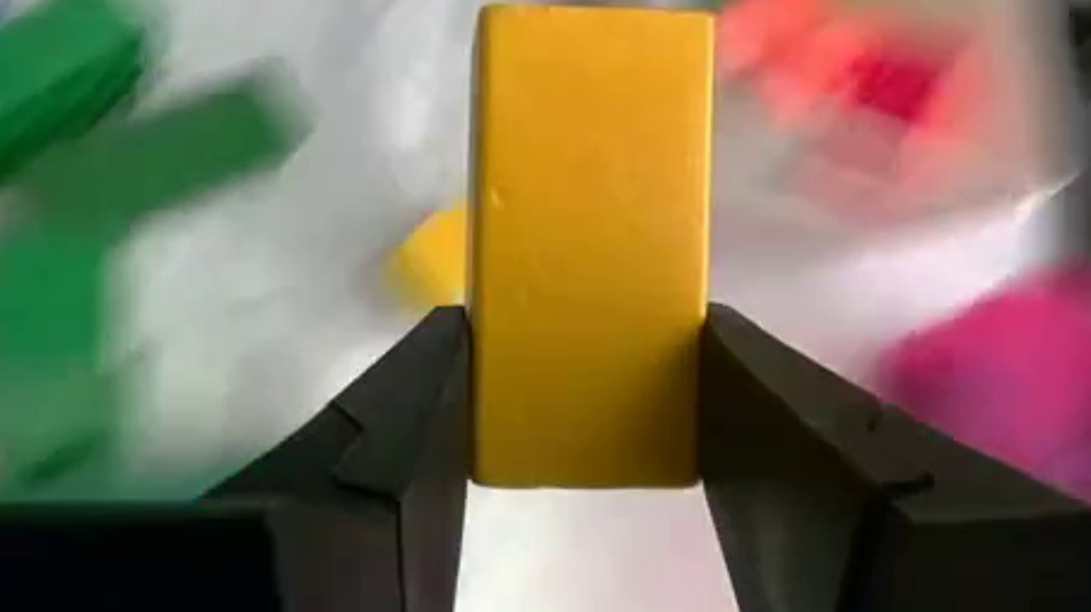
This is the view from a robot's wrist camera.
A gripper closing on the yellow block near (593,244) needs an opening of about 3.1 cm.
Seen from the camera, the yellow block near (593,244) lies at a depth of 10.0 cm.
